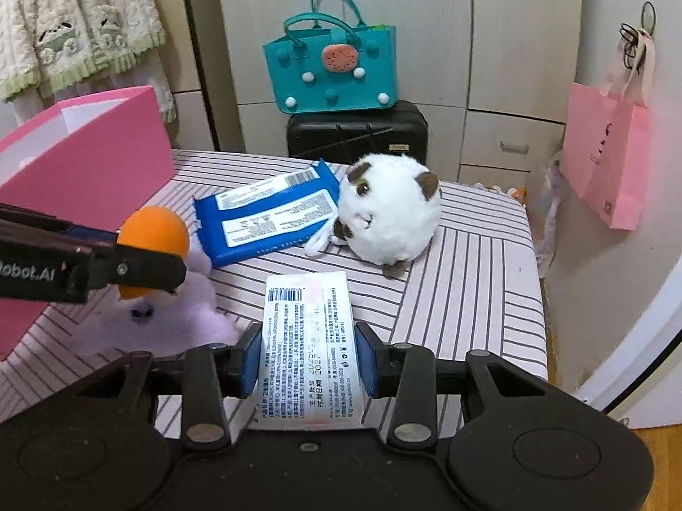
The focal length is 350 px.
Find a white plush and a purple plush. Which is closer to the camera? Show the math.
White plush: pixel (388, 225), depth ≈ 20.3 cm
Purple plush: pixel (160, 322), depth ≈ 17.9 cm
Comparison: 17.9 < 20.3
Closer to the camera: purple plush
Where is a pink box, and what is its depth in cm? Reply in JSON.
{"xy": [87, 161], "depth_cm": 25.0}
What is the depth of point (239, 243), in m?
0.26
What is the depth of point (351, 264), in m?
0.24
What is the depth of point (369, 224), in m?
0.21
